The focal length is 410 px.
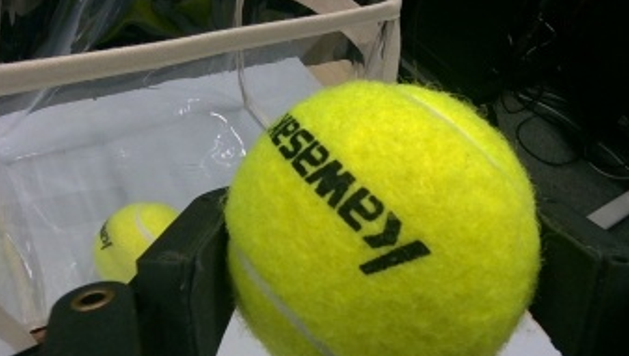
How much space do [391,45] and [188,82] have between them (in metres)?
0.299

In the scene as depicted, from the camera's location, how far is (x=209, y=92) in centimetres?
46.9

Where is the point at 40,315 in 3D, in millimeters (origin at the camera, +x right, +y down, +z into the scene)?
(-191, 96, 290)

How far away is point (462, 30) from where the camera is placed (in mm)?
1416

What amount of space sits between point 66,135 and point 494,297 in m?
0.434

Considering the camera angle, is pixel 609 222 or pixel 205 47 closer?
pixel 205 47

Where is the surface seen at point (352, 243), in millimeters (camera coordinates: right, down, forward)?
(6, 11, 66)

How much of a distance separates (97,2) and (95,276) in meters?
0.199

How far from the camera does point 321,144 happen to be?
0.072 metres

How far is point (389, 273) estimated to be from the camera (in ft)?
0.211

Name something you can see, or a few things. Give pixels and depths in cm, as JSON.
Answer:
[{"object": "yellow tennis ball", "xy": [380, 239], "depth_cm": 6.5}]

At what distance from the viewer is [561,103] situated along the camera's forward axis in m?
1.718

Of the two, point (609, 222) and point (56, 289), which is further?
point (609, 222)

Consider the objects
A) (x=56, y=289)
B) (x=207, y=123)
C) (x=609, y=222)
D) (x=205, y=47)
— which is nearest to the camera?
(x=205, y=47)

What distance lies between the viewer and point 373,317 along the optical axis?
0.065 meters

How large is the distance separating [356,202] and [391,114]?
0.017 metres

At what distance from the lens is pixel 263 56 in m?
0.514

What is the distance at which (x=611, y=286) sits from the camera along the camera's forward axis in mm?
64
